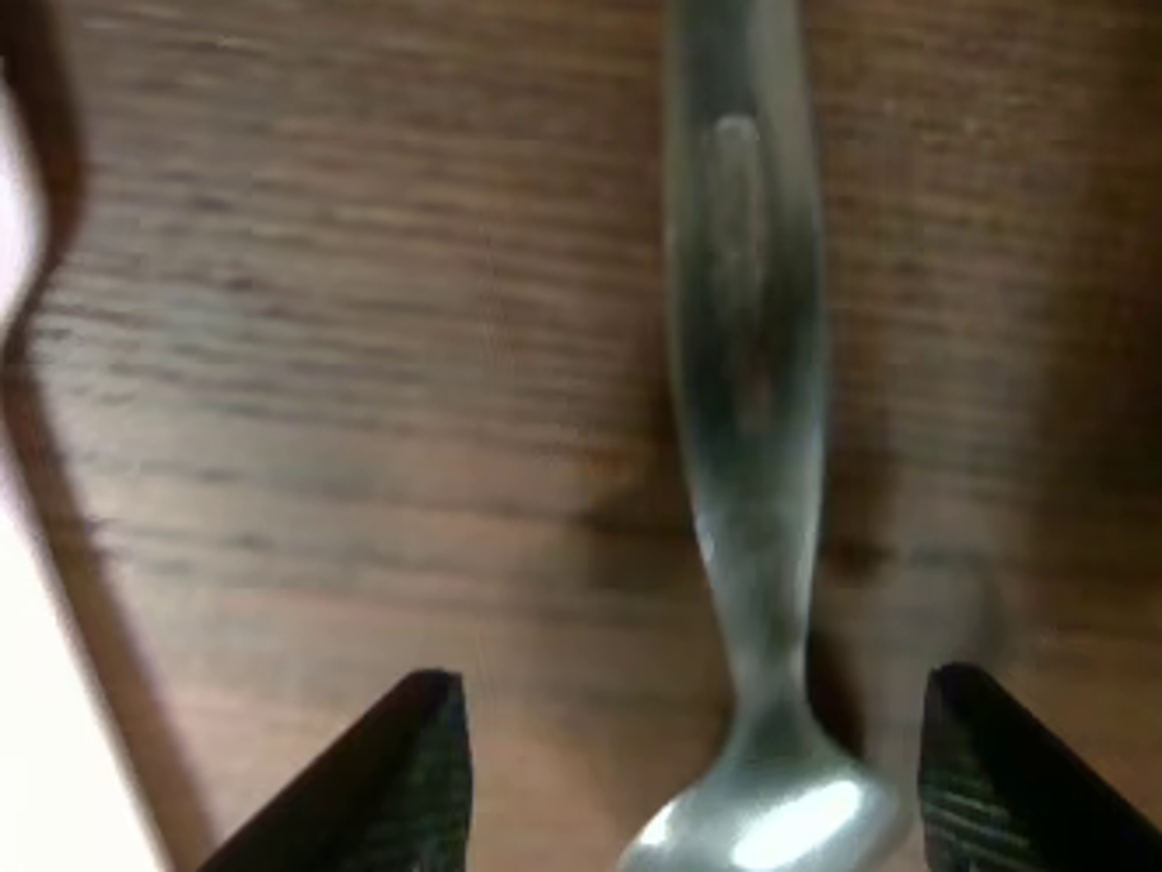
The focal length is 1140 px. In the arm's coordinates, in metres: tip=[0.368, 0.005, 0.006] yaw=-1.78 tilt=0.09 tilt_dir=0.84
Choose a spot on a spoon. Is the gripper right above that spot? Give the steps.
Spoon: pixel (789, 817)
Spot straight below the gripper: (704, 627)
Offset right in the picture ~ 0.009 m
Offset up in the picture ~ -0.022 m
Picture right, in the arm's axes = (cos(yaw), sin(yaw)) = (cos(-1.78), sin(-1.78)) = (-0.208, -0.978)
Picture up, in the arm's axes = (-sin(yaw), cos(yaw)) = (0.978, -0.208)
Move = offset right * picture right + offset up * picture up = 0.009 * (-0.208, -0.978) + (-0.022) * (0.978, -0.208) = (-0.023, -0.004) m
Goal = tip + move = (0.368, 0.005) + (-0.023, -0.004) = (0.345, 0.001) m
Distance to move = sqrt((-0.023)**2 + (-0.004)**2) = 0.023 m
Lined up (within 0.02 m)? 0.023 >= 0.02, so no
